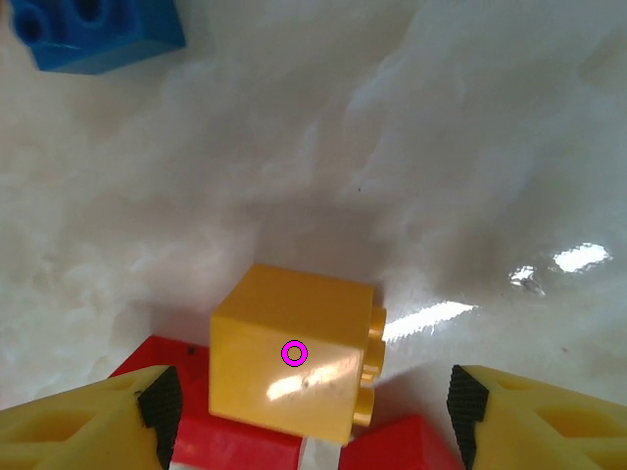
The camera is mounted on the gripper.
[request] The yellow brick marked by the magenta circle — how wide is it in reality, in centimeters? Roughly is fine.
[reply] 4cm
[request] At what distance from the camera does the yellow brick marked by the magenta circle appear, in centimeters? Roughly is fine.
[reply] 9cm
